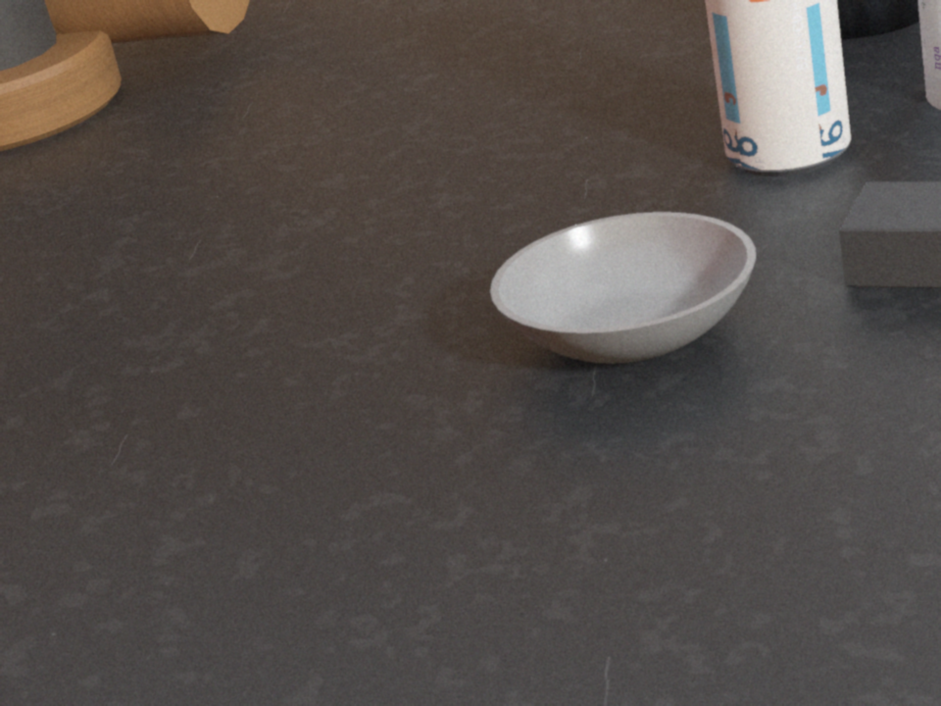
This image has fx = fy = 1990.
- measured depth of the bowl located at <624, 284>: 30 in.
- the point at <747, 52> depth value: 32 in.
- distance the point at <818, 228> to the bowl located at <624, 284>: 3 in.
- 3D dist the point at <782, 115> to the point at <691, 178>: 2 in.
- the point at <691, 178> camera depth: 34 in.
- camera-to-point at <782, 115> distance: 32 in.
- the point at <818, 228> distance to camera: 31 in.
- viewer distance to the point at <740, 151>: 33 in.
